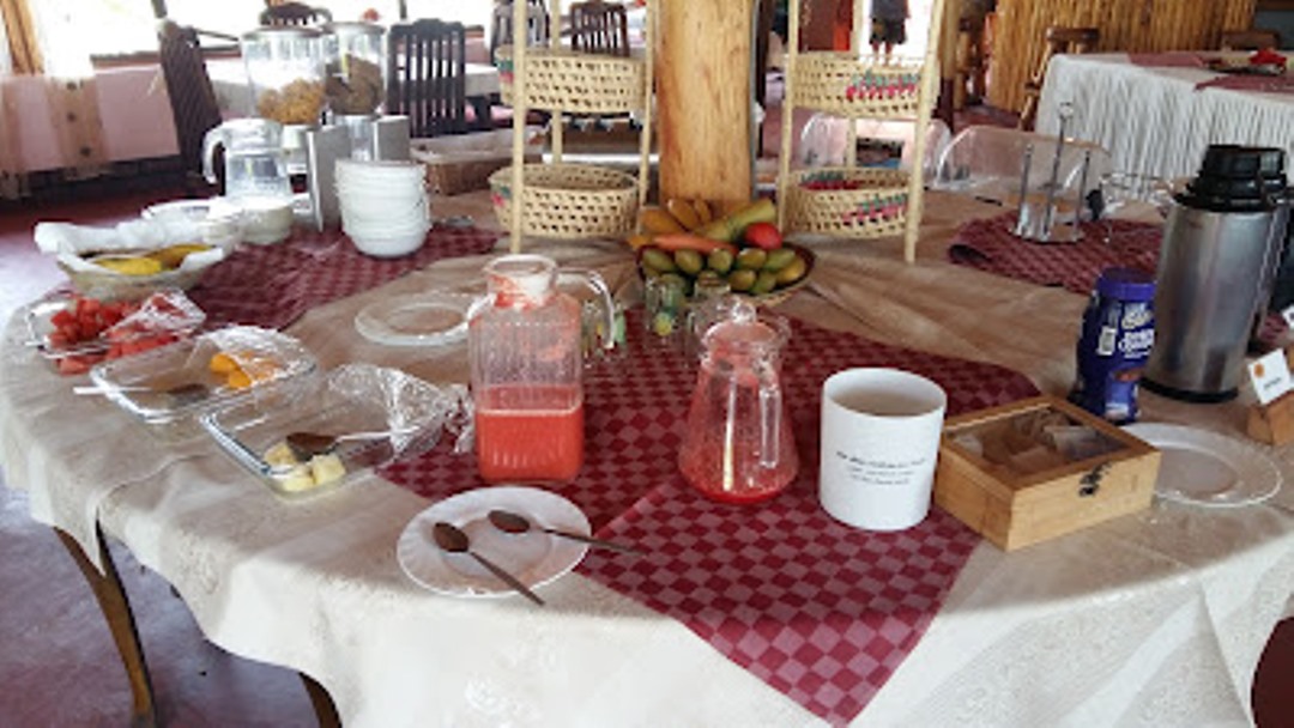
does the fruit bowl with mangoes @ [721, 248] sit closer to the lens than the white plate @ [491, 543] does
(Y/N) N
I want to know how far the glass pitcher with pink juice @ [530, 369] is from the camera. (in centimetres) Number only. 164.6
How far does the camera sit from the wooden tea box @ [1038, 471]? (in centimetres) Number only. 155.5
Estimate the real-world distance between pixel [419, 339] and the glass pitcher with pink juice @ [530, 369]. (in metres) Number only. 0.423
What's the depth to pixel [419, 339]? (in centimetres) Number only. 202.4
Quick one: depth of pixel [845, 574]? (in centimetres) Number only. 148.3
